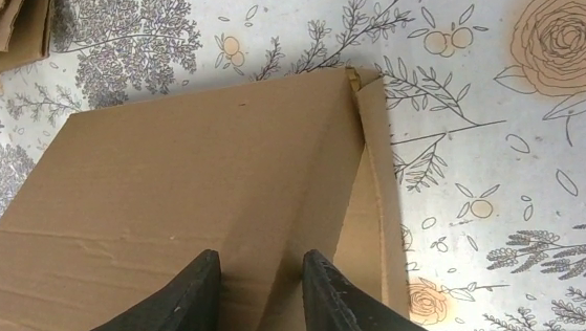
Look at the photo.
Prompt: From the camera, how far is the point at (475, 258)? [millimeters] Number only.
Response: 222

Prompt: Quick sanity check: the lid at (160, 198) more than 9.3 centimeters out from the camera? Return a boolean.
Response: True

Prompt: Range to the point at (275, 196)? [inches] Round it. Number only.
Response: 7

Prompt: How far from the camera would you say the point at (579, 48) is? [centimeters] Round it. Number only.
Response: 18

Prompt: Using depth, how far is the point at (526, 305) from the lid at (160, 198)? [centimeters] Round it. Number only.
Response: 18

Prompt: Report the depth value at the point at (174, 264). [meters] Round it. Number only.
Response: 0.16

